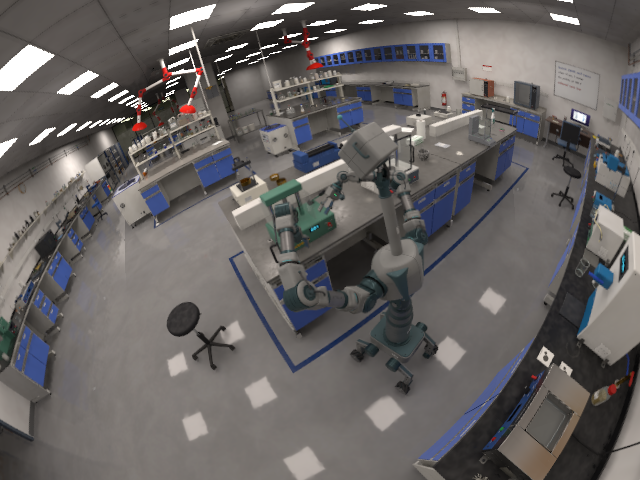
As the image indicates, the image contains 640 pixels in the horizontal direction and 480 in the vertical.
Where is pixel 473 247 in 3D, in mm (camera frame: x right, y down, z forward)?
(1693, 83, 2388)

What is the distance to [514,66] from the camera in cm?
380.3

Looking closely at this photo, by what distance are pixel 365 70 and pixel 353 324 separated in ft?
32.361

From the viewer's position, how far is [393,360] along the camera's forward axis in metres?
1.418

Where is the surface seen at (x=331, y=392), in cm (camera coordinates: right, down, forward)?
(8.6, 114.7, 163.1)

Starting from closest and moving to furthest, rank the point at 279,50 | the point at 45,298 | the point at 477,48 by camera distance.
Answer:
the point at 45,298 → the point at 477,48 → the point at 279,50

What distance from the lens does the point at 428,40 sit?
5.372m

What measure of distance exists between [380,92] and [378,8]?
4.661 meters

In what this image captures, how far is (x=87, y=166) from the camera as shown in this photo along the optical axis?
685.2 cm

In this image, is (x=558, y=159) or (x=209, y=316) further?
(x=558, y=159)

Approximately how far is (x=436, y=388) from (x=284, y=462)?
1.223 meters

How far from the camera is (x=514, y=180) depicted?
3.174 metres

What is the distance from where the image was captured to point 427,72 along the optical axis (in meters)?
6.190

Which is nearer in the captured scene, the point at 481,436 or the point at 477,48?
the point at 481,436

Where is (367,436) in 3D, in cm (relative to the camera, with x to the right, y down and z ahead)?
(32.7, 135.2, 131.9)

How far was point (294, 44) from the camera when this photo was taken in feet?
28.384

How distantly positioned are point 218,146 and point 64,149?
7.642m

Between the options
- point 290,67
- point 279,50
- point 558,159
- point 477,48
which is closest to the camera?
point 558,159

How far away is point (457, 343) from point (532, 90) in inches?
232.52

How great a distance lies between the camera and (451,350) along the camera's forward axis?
1655 mm

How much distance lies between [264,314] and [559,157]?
628.2 cm

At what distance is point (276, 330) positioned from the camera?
2.150 m

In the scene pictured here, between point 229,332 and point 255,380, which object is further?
point 229,332
